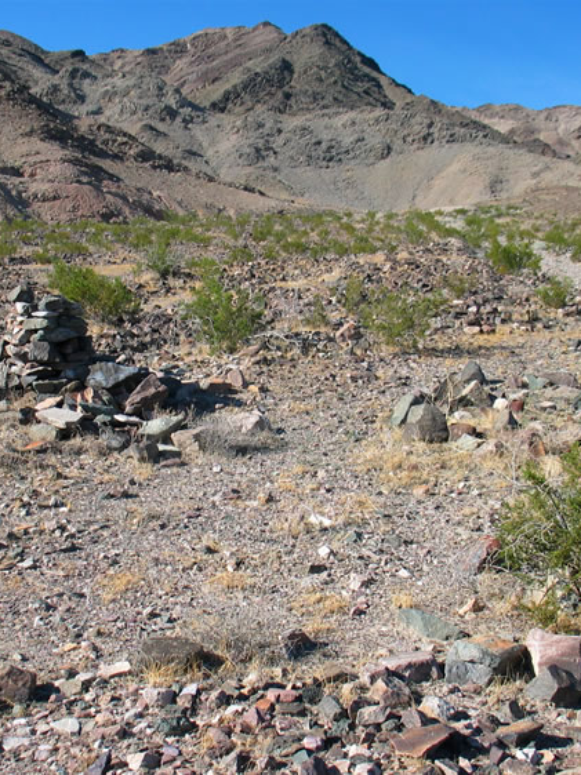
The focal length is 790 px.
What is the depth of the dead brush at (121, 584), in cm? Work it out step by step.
Opposite edges: (100, 597), (139, 573)
Real size parallel to the image plane ≈ 29.7 cm
Apparent size = sqrt((139 - 100)^2 + (597 - 573)^2) = 46 px
Distance from the camera = focal length * real size / apparent size = 790 * 29.7 / 46 = 510.1 cm
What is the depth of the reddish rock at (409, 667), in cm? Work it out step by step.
Opposite edges: (383, 668), (438, 661)
Real size parallel to the image plane ≈ 27.8 cm
Apparent size = sqrt((438 - 383)^2 + (668 - 661)^2) = 55 px
Distance from the camera = focal length * real size / apparent size = 790 * 27.8 / 55 = 399.3 cm
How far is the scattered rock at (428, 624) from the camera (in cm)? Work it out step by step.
Opposite edges: (398, 611), (465, 635)
Real size parallel to the image plane ≈ 41.1 cm
Apparent size = sqrt((465 - 398)^2 + (635 - 611)^2) = 71 px
Distance from the camera = focal length * real size / apparent size = 790 * 41.1 / 71 = 457.3 cm
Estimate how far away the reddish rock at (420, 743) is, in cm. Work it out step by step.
Opposite edges: (391, 746), (457, 731)
Real size parallel to the image plane ≈ 27.6 cm
Apparent size = sqrt((457 - 391)^2 + (746 - 731)^2) = 68 px
Distance from the camera = focal length * real size / apparent size = 790 * 27.6 / 68 = 320.6 cm
